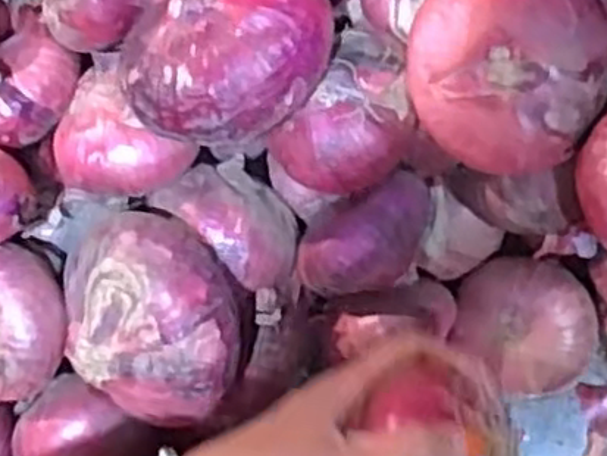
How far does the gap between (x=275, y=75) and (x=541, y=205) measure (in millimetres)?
144

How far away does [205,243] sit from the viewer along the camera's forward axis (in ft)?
1.521

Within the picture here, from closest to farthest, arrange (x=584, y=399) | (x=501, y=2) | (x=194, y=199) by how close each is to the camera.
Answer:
(x=501, y=2)
(x=194, y=199)
(x=584, y=399)

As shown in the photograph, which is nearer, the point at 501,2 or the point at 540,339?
the point at 501,2

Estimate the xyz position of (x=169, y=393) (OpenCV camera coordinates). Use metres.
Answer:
(-0.060, 0.074, 0.452)

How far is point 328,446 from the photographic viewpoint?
378 millimetres

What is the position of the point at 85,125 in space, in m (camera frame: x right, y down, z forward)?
(-0.103, -0.048, 0.471)

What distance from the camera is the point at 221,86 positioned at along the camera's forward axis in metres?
0.412

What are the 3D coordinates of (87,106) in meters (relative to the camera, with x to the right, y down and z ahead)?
(-0.103, -0.058, 0.475)

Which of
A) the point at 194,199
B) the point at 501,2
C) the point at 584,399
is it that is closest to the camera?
the point at 501,2

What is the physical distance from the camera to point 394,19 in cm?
46.6

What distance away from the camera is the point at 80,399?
502mm

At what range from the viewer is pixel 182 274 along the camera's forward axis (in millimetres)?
442

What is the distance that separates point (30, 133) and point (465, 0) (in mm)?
217

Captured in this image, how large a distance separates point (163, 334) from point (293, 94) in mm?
118

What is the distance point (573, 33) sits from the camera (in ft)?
1.386

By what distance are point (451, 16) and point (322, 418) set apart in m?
0.177

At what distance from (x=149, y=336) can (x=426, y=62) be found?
17.0 cm

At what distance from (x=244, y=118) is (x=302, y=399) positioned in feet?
0.387

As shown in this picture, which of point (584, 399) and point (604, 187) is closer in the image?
point (604, 187)

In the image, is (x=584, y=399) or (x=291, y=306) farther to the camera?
(x=584, y=399)

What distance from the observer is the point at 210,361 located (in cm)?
44.7

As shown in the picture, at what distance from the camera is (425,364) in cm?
42.9
